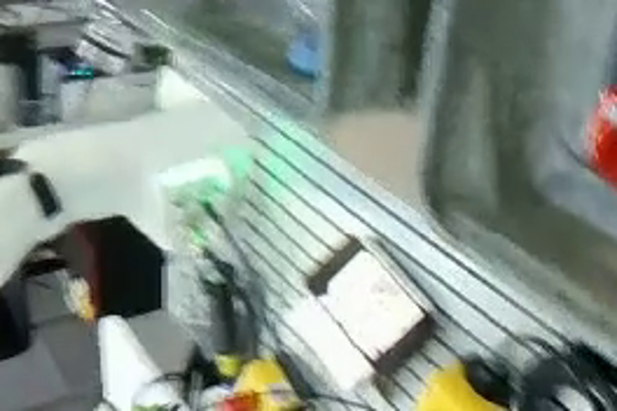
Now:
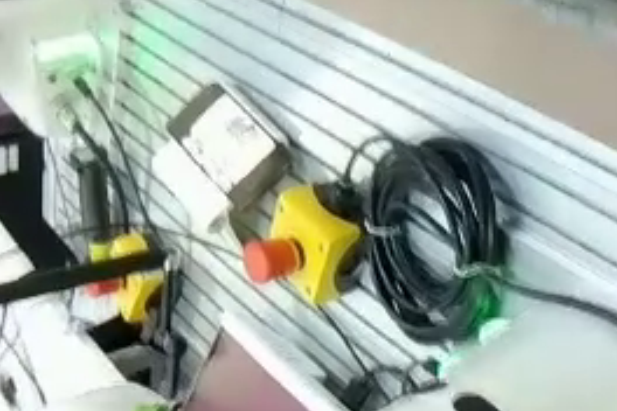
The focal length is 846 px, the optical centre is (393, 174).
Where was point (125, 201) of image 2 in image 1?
[254, 317]
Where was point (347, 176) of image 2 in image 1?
[498, 355]
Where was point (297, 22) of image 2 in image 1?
hidden
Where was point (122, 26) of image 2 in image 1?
[252, 152]
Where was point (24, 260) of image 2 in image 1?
[150, 361]
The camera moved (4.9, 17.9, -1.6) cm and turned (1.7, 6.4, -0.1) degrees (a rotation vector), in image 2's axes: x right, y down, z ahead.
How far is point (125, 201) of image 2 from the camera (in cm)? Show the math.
Same point in image 1: (254, 317)
Lens distortion: too large to triangulate
Depth ≈ 102.0 cm
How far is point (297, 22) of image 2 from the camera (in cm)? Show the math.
Same point in image 1: hidden, so can't triangulate
Depth ≈ 75.1 cm
